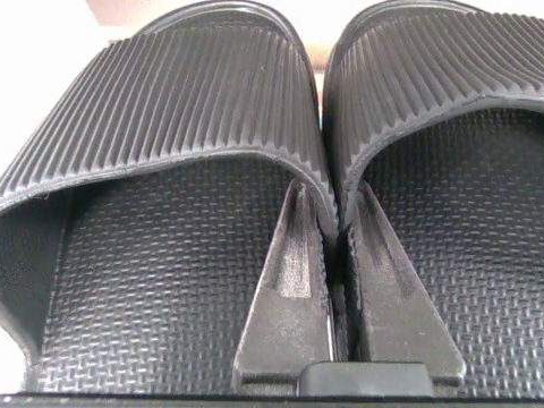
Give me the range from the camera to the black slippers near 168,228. Around 15.8 centimetres.
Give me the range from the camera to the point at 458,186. Around 14.3 centimetres.
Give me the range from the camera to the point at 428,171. Around 14.0 centimetres.
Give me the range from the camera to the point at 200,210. Around 15.9 centimetres.
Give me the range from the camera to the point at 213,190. Around 15.9 centimetres.
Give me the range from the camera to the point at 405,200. Around 13.6 centimetres.
